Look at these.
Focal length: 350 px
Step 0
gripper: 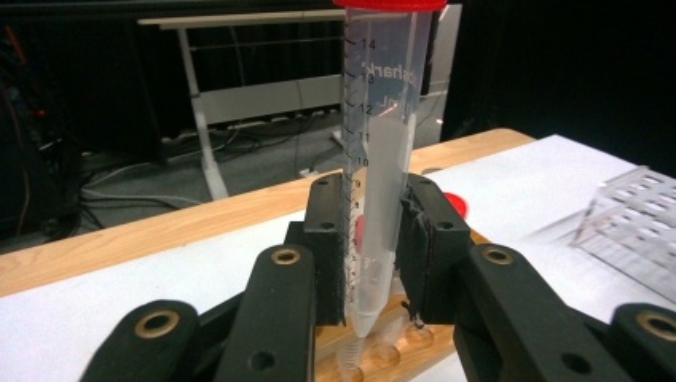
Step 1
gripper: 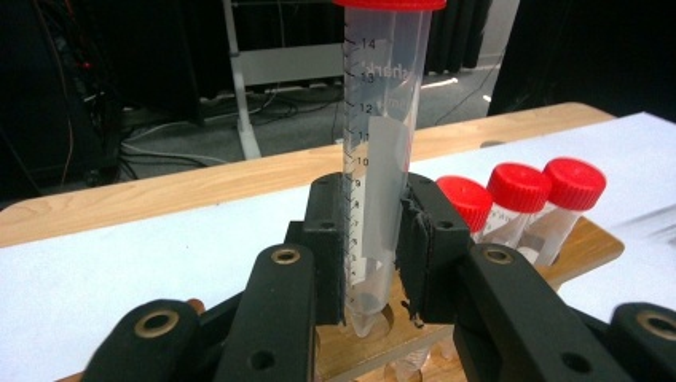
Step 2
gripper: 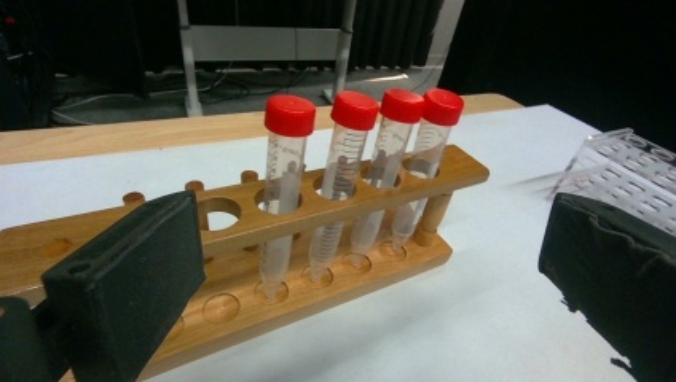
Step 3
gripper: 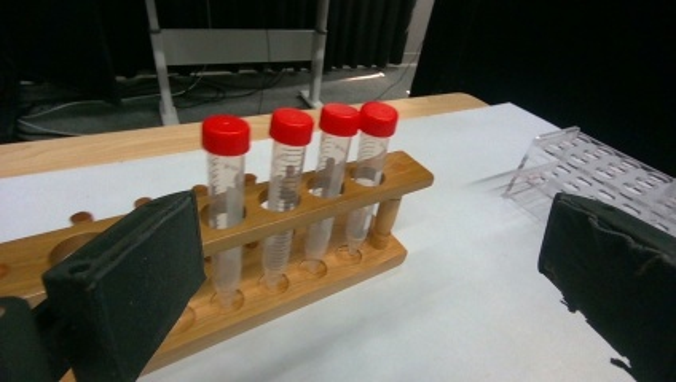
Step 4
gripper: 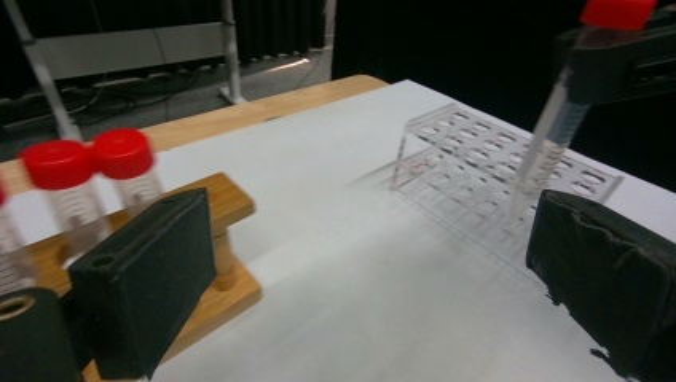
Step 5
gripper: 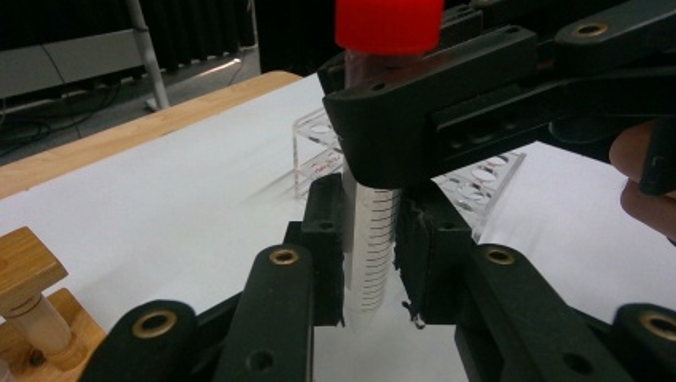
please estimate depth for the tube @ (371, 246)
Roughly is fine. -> 0.09 m.
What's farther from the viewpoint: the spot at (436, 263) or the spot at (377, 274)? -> The spot at (377, 274).
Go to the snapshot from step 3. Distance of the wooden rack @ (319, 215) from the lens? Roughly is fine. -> 0.19 m.
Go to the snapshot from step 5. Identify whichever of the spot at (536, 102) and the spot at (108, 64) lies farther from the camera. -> The spot at (108, 64).
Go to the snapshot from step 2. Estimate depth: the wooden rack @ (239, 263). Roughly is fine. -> 0.22 m.
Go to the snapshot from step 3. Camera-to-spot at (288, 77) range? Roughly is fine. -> 2.20 m.
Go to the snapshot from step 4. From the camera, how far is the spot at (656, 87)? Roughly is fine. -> 0.13 m.
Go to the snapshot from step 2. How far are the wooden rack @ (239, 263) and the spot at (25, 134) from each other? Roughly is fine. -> 0.30 m.
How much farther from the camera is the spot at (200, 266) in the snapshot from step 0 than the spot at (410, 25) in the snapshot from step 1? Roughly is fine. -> 0.26 m.
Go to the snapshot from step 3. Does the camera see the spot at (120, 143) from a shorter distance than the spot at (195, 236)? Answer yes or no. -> No.
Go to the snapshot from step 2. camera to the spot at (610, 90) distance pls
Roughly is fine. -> 0.94 m.
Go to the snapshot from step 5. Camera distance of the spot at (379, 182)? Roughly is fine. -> 0.08 m.
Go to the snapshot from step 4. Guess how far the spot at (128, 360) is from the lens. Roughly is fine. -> 0.06 m.
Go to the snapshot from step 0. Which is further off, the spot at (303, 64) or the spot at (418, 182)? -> The spot at (303, 64).
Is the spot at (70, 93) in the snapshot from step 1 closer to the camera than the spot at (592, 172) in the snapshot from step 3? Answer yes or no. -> No.
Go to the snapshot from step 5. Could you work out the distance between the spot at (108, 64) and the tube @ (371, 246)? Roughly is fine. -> 1.79 m.
